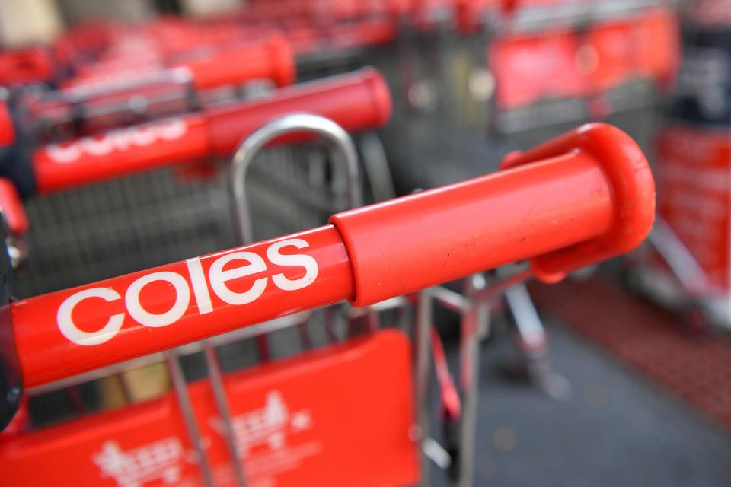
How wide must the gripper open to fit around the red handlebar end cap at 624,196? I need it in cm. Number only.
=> 4.8
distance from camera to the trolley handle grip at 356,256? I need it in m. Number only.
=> 0.239
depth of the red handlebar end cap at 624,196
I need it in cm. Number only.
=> 24.8
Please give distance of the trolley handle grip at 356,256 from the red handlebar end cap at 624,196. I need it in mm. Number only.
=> 93
